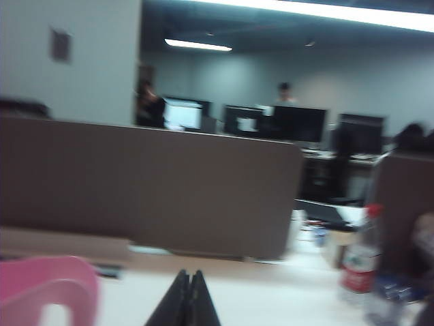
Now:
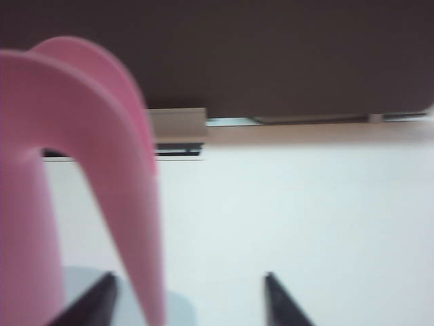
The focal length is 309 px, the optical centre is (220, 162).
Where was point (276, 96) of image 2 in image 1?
[183, 237]
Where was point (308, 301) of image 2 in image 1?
out of view
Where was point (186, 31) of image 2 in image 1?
[126, 188]
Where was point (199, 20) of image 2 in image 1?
[137, 183]
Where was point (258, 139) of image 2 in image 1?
[166, 268]
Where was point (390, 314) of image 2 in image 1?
out of view
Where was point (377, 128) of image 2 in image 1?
[247, 267]
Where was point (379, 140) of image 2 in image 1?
[245, 277]
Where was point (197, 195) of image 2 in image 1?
[112, 314]
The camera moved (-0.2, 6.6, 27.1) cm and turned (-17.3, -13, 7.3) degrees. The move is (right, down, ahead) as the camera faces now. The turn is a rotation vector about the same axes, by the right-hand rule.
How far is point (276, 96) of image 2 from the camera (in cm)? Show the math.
Match in image 1: (183, 237)
Lens distortion: small
Corrected for the turn = (183, 237) rotated by (17.3, 13, -7.3) degrees = (257, 142)
Disparity in y = 142 - 96 = 46 px
Pixels from centre = 142 - 162 = -20 px
Depth = (focal length · move down - pixels from centre · move ahead) / disparity = (309 · 6.6 - (-20) · 27.1) / 46 = (2039.4 - (-542)) / 46 = 2581.4 / 46 = 56.1 cm
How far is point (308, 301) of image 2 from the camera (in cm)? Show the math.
Match in image 1: out of view, so can't triangulate
Estimated depth ≈ 25.1 cm
